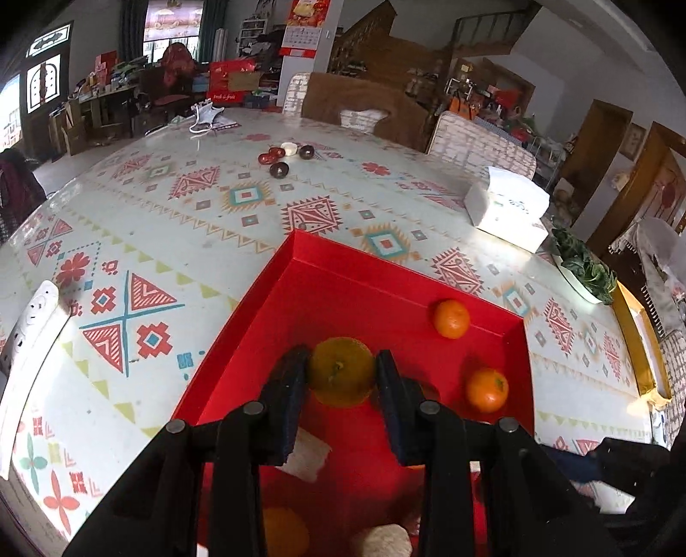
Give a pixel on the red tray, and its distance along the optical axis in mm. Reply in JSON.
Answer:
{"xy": [300, 274], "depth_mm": 229}

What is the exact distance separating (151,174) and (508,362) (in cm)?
52.8

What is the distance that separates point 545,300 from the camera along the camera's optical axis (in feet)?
0.985

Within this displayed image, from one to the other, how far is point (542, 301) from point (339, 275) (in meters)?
0.295

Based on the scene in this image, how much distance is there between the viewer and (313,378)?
0.110 meters

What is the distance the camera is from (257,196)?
302 mm

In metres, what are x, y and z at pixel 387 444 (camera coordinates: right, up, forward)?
(0.030, -0.102, 0.150)

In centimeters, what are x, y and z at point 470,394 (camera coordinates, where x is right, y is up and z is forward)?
(9.6, -7.8, 16.9)

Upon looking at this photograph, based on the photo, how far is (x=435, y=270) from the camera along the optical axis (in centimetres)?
27.9

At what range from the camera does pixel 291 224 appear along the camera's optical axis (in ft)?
0.912

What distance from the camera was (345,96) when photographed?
672mm

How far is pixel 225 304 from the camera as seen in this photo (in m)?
0.198

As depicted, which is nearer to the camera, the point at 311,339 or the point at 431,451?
the point at 431,451

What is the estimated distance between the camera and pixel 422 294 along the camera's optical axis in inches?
8.88

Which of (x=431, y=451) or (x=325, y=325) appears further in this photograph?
(x=325, y=325)

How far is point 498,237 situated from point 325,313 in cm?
33.4

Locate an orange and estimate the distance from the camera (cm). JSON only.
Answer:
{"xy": [340, 370], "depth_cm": 10.7}

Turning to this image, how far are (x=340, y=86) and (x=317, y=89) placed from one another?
75mm

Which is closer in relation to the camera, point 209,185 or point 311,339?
point 311,339
